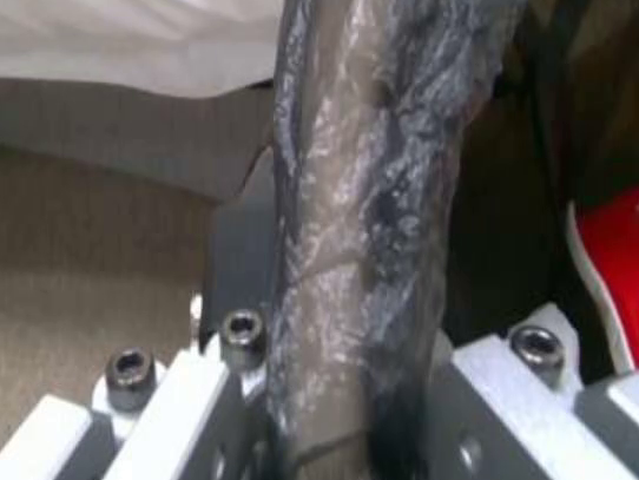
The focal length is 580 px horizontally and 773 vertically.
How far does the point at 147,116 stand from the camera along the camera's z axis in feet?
1.964

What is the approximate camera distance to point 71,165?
0.678 meters

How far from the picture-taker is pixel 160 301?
0.604 metres

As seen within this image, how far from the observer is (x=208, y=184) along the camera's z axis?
65.6cm

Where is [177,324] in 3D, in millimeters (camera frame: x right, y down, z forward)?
(-148, 66, 592)

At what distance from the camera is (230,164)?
2.052 feet

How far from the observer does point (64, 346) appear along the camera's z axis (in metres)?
0.577

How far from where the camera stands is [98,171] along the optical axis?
0.676 meters

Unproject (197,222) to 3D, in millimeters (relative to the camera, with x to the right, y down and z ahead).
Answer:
(-142, -15, 655)

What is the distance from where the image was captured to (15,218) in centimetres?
64.2

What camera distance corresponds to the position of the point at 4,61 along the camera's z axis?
0.407 meters

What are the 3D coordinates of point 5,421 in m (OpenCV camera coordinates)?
(-0.310, 0.136, 0.544)
